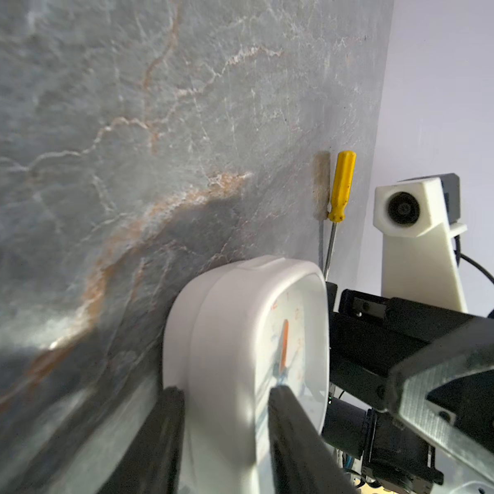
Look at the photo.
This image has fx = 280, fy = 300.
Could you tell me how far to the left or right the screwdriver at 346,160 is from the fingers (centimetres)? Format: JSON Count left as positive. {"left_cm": -12.1}
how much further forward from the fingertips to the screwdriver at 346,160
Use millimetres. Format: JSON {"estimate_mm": 213}
